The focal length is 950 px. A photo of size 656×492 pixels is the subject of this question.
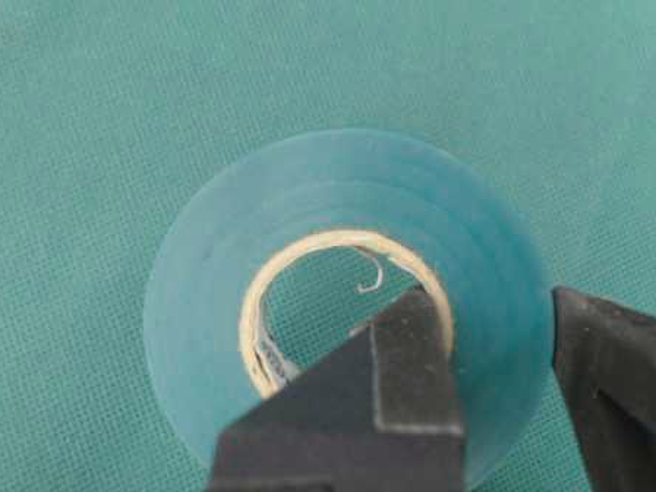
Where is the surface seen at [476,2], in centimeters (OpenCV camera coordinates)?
(3.8, -6.2, 24.4)

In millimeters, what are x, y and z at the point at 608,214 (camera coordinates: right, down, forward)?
(71, -8, 244)

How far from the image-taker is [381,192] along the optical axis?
0.157 m

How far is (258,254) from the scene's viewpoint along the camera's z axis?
15.7 cm

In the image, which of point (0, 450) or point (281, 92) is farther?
point (281, 92)

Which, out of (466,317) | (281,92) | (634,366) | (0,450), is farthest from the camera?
(281,92)

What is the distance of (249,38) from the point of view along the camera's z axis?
229 mm

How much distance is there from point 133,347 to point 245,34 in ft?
0.260

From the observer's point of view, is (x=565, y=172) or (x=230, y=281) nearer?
(x=230, y=281)

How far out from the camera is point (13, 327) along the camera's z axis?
20.8 cm

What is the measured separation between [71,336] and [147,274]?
0.022 m

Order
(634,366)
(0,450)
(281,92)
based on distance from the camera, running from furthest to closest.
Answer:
(281,92) > (0,450) > (634,366)

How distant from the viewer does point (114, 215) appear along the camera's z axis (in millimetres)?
215

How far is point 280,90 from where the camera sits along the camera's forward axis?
22.9 centimetres

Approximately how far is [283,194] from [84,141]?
0.257 ft

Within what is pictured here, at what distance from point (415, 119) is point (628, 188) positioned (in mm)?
59

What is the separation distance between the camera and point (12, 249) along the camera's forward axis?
0.210 meters

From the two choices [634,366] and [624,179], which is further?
[624,179]

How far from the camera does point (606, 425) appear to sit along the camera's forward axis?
14.0 centimetres

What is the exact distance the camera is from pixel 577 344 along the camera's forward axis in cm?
14.9

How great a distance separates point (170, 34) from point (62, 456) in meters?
0.100

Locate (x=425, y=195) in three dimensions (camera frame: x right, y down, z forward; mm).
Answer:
(16, -8, 157)

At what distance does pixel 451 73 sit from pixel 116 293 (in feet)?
0.324
